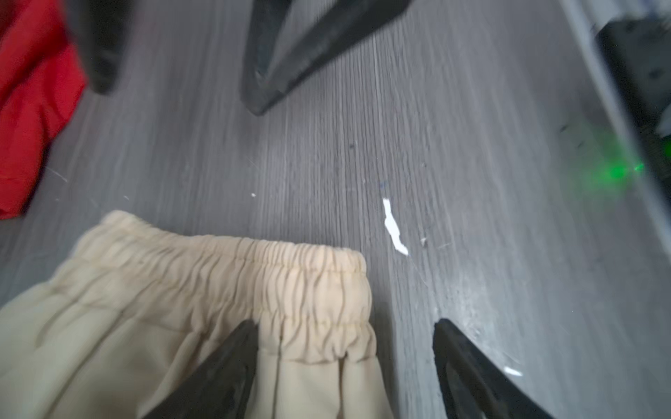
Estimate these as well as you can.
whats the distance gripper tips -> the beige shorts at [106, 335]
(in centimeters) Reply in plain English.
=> That's about 11cm.
